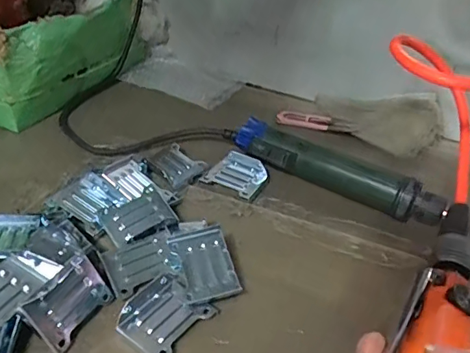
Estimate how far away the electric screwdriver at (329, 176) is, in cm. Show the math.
Opposite edges: (240, 128), (444, 216)
Physical size across the line of sight ≈ 23.1 cm
Apparent size = √((444 - 240)² + (216 - 128)²) = 222 px
Focal length ≈ 460 px
Depth = focal length · physical size / apparent size = 460 · 23.1 / 222 = 47.9 cm
